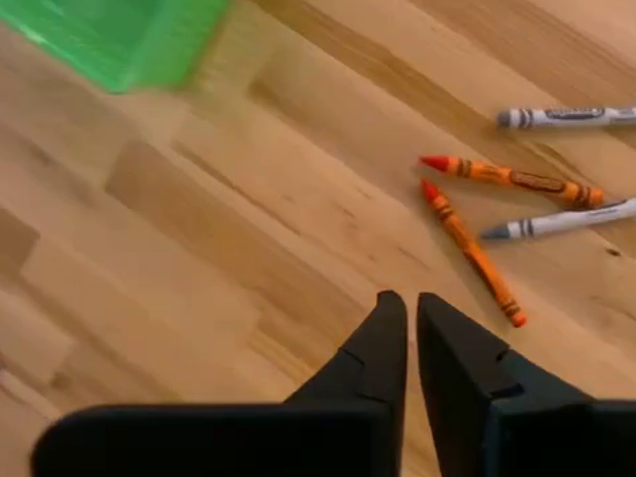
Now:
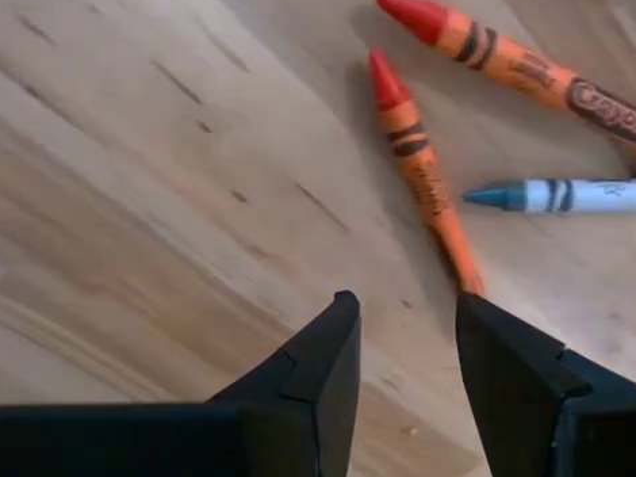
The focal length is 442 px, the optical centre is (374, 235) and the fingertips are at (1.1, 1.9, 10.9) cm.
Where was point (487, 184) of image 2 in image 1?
[489, 228]
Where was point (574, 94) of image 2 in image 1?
[512, 177]
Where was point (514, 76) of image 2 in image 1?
[483, 175]
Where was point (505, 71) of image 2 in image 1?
[478, 174]
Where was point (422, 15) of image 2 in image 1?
[438, 161]
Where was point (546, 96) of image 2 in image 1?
[500, 181]
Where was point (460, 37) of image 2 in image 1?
[455, 165]
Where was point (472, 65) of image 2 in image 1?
[465, 176]
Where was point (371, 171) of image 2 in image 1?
[432, 233]
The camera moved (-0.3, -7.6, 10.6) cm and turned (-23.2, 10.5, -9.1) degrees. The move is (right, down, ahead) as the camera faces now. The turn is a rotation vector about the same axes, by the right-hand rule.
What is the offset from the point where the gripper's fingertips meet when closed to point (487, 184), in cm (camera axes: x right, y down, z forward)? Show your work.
Match in image 1: (489, 228)
Lens distortion: small
Without the rotation = (489, 228) rotated by (23.2, -10.5, 9.1) degrees = (425, 55)
Shift in y = 55 - 184 = -129 px
Pixels from centre = 55 - 235 = -180 px
Depth = (focal length * move down - pixels from centre * move ahead) / shift = (442 * (-7.6) - (-180) * 10.6) / (-129) = (-3359.2 - (-1908)) / (-129) = -1451.2 / (-129) = 11.2 cm
Right of the camera = (x - centre x) * depth / focal length = (487 - 374) * 11.2 / 442 = 2.9 cm
Down from the camera = (y - centre y) * depth / focal length = (184 - 235) * 11.2 / 442 = -1.3 cm
From the fingertips = (right, down, depth) - fingertips = (2.9, -1.3, 11.2) - (1.1, 1.9, 10.9) = (1.8, -3.2, 0.3) cm
Would the fingertips close on that exact spot? no
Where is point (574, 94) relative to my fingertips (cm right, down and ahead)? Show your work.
Match in image 1: (512, 177)
Lens distortion: small
Without the rotation = (512, 177) rotated by (23.2, -10.5, 9.1) degrees = (462, 1)
Shift in x = 462 - 574 = -112 px
Pixels from centre = 462 - 374 = 88 px
Depth = (focal length * move right - pixels from centre * move ahead) / shift = (442 * (-0.3) - 88 * 10.6) / (-112) = (-132.6 - 932.8) / (-112) = -1065.4 / (-112) = 9.5 cm
Right of the camera = (x - centre x) * depth / focal length = (574 - 374) * 9.5 / 442 = 4.3 cm
Down from the camera = (y - centre y) * depth / focal length = (94 - 235) * 9.5 / 442 = -3.0 cm
From the fingertips = (right, down, depth) - fingertips = (4.3, -3.0, 9.5) - (1.1, 1.9, 10.9) = (3.2, -4.9, -1.4) cm
Would the fingertips close on that exact spot? no
